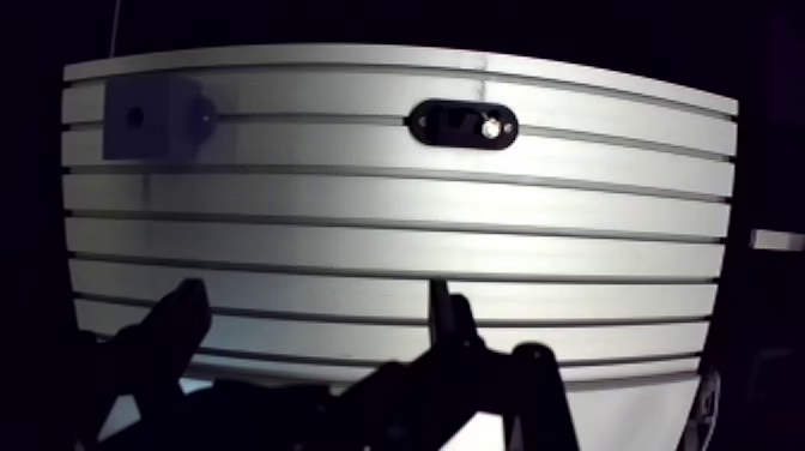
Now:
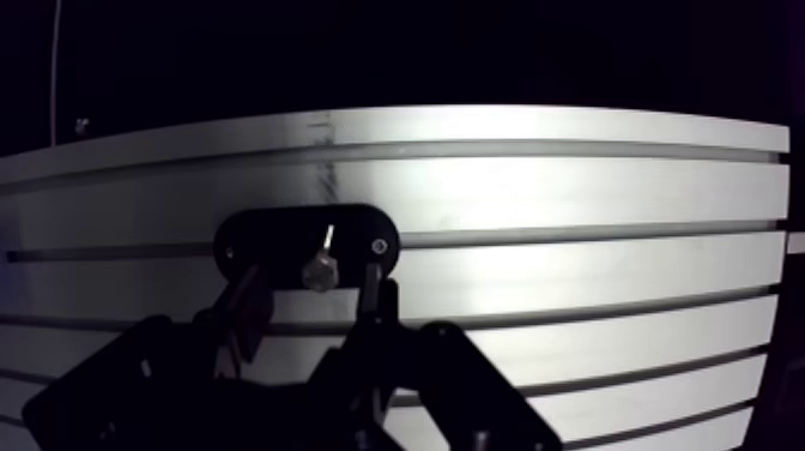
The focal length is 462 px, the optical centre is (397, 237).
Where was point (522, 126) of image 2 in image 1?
[583, 76]
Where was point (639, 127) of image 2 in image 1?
[645, 86]
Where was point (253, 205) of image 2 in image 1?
[435, 97]
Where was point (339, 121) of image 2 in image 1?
[490, 59]
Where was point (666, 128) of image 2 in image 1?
[660, 89]
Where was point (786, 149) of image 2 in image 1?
[735, 114]
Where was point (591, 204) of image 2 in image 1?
[617, 124]
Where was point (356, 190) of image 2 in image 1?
[495, 96]
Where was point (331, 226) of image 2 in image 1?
[484, 113]
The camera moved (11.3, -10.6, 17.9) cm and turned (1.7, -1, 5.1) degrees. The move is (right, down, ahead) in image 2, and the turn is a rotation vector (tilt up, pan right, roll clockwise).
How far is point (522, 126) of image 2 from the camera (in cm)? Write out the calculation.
In image 1: (583, 76)
Lens distortion: too large to triangulate
Estimated depth ≈ 24.3 cm
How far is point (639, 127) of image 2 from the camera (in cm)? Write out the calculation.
In image 1: (645, 86)
Lens distortion: too large to triangulate
Estimated depth ≈ 24.3 cm
